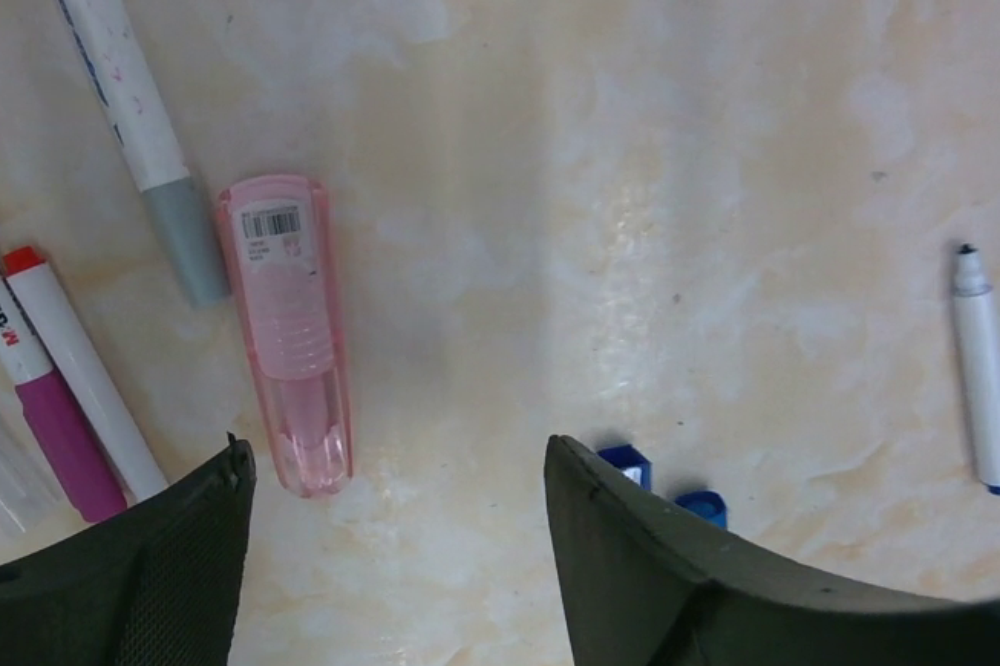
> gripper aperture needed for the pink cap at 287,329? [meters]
0.024 m
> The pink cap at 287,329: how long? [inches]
3.3 in
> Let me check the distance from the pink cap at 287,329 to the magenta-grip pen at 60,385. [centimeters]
6.0 cm
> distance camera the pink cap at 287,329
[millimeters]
163 mm
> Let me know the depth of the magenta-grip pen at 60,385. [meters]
0.167 m
